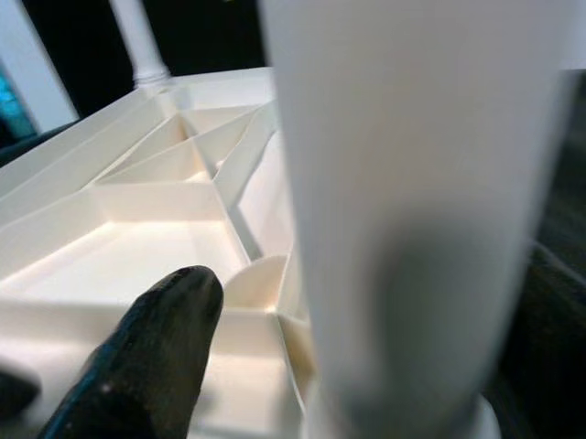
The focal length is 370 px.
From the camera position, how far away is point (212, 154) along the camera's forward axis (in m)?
0.34

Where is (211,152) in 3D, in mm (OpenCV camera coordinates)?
(-76, -57, 343)

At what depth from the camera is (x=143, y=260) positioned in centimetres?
22.9

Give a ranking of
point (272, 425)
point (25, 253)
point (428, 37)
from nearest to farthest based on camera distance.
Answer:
point (428, 37) < point (272, 425) < point (25, 253)

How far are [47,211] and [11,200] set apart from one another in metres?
0.03

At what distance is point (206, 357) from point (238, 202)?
199mm

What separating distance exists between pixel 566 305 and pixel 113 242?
0.810 ft

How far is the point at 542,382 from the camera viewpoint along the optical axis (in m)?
0.06

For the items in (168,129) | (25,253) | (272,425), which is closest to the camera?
(272,425)

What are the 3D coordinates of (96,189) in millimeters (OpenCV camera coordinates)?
(-141, -18, 265)

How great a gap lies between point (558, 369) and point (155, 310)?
0.07 meters

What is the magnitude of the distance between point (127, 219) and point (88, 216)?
0.03 meters

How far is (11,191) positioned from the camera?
0.906 feet

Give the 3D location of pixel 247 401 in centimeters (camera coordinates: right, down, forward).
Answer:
(-1.7, 6.7, 13.3)

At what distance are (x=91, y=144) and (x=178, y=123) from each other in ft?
0.31

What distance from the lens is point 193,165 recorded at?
327mm

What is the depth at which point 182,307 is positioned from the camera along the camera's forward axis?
7.6 centimetres

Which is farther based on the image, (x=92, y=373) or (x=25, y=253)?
(x=25, y=253)

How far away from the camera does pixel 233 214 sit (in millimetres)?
261

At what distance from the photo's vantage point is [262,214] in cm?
26.1

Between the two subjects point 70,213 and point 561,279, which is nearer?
point 561,279

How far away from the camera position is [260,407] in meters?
0.13

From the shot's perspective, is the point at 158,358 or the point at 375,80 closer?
the point at 375,80
